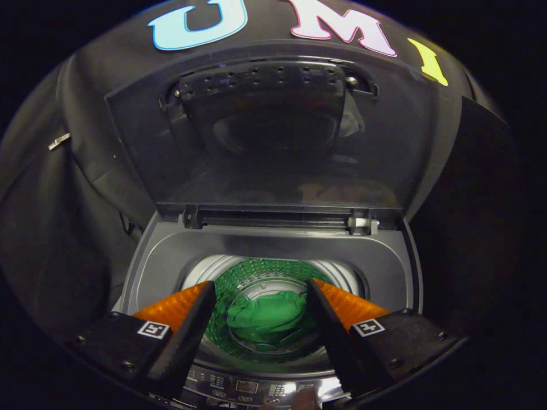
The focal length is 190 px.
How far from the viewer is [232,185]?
0.202 metres

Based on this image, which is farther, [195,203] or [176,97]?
[195,203]

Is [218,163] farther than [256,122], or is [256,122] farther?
[218,163]

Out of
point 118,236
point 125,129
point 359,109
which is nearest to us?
point 359,109

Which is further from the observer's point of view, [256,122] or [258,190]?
[258,190]

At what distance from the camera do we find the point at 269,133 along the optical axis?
0.155 metres

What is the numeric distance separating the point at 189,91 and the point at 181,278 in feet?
0.912

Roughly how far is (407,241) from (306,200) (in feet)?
0.465

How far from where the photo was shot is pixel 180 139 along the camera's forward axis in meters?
0.164

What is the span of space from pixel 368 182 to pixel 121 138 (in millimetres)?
295

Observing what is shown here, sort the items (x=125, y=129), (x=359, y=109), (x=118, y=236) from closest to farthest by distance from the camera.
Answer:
(x=359, y=109)
(x=125, y=129)
(x=118, y=236)

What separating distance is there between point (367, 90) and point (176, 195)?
0.831 feet

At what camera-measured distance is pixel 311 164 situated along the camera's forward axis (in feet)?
0.573

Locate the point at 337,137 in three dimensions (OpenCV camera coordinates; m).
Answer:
(0.058, -0.070, 0.151)

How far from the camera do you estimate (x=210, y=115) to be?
143 mm

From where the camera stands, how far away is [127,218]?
0.689 meters

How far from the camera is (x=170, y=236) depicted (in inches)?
8.70

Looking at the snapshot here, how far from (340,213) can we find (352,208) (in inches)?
0.64

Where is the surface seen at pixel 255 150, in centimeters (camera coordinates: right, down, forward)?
(-1.6, -5.9, 16.9)

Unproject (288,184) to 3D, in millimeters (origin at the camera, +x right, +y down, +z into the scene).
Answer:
(16, -24, 195)

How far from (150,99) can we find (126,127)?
0.057 meters

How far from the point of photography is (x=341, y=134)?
14.9cm

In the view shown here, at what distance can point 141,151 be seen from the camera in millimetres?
173
